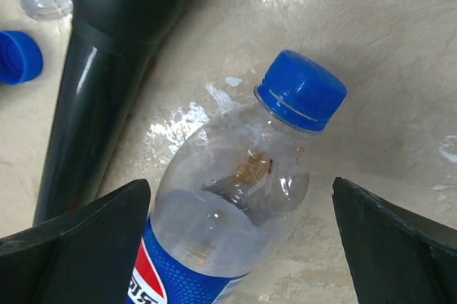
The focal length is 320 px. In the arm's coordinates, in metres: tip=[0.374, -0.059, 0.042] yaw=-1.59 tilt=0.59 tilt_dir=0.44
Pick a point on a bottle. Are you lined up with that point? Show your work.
Bottle: pixel (231, 193)
Spot straight below the gripper: (239, 186)
Error right in the picture: about 0.003 m
Error up in the picture: about 0.007 m (measured parallel to the ground, though from here the point appears below the landing spot)
Picture right, in the arm's axes = (cos(yaw), sin(yaw)) = (cos(-1.59), sin(-1.59)) = (-0.019, -1.000)
Picture up, in the arm's axes = (-sin(yaw), cos(yaw)) = (1.000, -0.019)
Move = error right * picture right + error up * picture up = 0.003 * (-0.019, -1.000) + 0.007 * (1.000, -0.019) = (0.007, -0.003) m
New position = tip + move = (0.374, -0.059) + (0.007, -0.003) = (0.381, -0.062) m
Distance to move = sqrt(0.007^2 + (-0.003)^2) = 0.008 m
Lined up (within 0.02 m)? 0.008 < 0.02, so yes
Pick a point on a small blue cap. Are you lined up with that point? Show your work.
Small blue cap: pixel (12, 57)
Spot straight below the gripper: (239, 186)
Error right in the picture: about -0.149 m
Error up in the picture: about 0.054 m
Picture right, in the arm's axes = (cos(yaw), sin(yaw)) = (cos(-1.59), sin(-1.59)) = (-0.019, -1.000)
Picture up, in the arm's axes = (-sin(yaw), cos(yaw)) = (1.000, -0.019)
Move = error right * picture right + error up * picture up = -0.149 * (-0.019, -1.000) + 0.054 * (1.000, -0.019) = (0.057, 0.148) m
New position = tip + move = (0.374, -0.059) + (0.057, 0.148) = (0.431, 0.089) m
Distance to move = sqrt(0.057^2 + 0.148^2) = 0.159 m
Lined up (within 0.02 m)? 0.159 >= 0.02, so no
